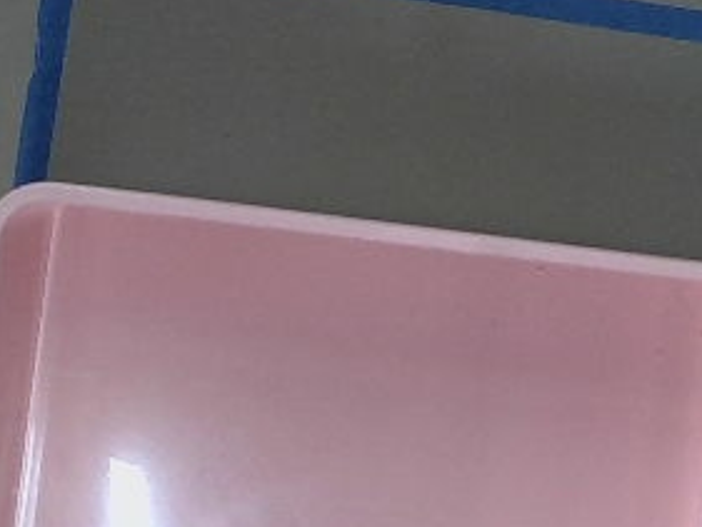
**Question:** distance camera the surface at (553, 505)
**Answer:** 40 cm or so.

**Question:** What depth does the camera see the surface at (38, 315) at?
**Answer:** 36 cm or so.

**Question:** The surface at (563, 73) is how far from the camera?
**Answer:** Roughly 38 cm from the viewpoint.

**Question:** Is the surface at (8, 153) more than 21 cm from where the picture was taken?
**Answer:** yep

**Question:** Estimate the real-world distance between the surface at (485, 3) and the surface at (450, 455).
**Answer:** ~15 cm

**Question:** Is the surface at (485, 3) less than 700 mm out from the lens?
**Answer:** yep

